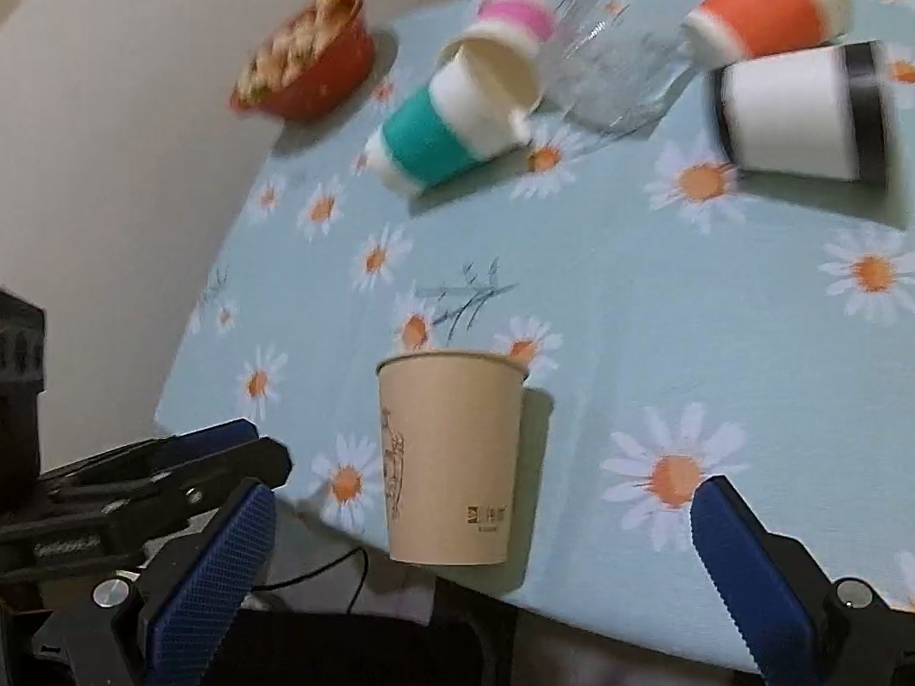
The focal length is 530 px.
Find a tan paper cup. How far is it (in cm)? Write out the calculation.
Pixel: (450, 407)
Opposite edges: (383, 457), (516, 457)
Apparent span = 516 - 383 = 133 px
True span ≈ 5.6 cm
Distance = focal length * true span / apparent span = 530 * 5.6 / 133 = 22.3 cm
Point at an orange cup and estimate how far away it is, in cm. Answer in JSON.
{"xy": [784, 1], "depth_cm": 20.7}
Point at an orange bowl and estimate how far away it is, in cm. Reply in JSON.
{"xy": [331, 78], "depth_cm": 45.6}
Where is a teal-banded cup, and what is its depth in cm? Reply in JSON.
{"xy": [465, 117], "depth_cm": 29.2}
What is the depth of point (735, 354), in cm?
21.6
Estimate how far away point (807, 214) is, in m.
0.220
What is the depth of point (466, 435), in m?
0.206
